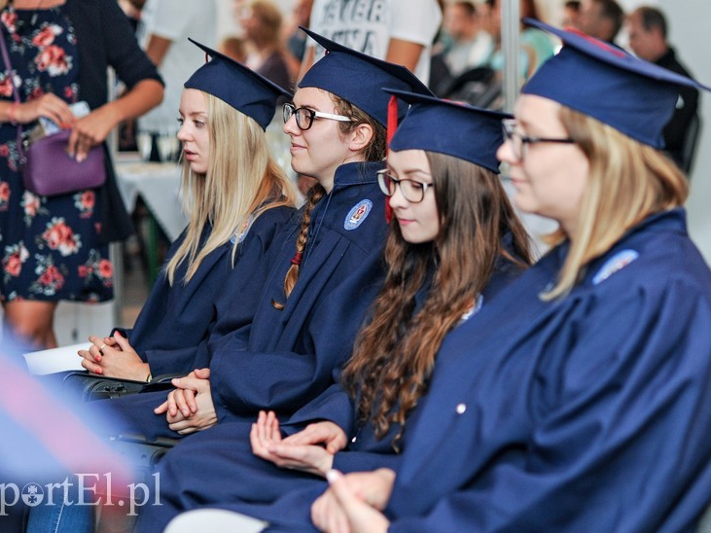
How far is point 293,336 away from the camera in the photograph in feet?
8.34

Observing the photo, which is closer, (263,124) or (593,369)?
(593,369)

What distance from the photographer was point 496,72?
7245 mm

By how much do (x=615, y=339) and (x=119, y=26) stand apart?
272cm

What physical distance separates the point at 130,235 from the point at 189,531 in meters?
2.33

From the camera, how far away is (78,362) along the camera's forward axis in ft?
9.96

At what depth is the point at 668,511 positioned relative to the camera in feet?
5.32

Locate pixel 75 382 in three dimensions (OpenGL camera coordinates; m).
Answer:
(-0.72, -0.30, -2.76)

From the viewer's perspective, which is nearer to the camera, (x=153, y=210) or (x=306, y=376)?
(x=306, y=376)

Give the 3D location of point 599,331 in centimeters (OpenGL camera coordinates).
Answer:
(37, -10, -164)

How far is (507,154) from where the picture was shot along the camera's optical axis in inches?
70.9

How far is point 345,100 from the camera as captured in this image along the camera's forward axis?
269cm

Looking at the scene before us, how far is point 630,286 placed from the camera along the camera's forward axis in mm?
1637

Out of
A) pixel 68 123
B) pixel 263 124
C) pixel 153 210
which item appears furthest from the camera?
pixel 153 210

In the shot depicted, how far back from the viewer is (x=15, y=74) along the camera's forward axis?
3.73 m

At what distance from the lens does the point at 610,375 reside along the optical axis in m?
1.59

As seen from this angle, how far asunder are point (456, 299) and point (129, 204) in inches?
135

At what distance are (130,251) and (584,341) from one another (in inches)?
275

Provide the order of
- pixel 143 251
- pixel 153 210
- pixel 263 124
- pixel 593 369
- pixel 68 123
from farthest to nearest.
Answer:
pixel 143 251 > pixel 153 210 > pixel 68 123 > pixel 263 124 > pixel 593 369

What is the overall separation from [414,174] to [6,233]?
216 cm

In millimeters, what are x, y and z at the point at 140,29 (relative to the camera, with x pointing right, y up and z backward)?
(-1334, 1469, -6632)

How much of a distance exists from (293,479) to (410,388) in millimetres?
300
